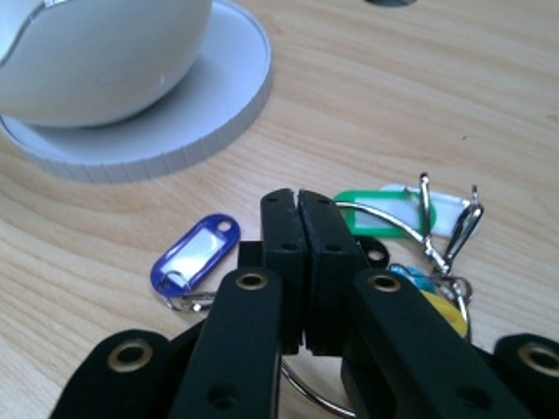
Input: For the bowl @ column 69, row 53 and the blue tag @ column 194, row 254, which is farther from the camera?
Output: blue tag
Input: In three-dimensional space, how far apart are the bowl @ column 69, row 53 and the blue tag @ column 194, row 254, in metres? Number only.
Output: 0.093
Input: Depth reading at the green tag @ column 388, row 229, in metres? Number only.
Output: 0.176
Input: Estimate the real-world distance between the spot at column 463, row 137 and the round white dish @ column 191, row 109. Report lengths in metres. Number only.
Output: 0.149
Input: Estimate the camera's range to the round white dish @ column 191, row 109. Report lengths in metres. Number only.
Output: 0.204
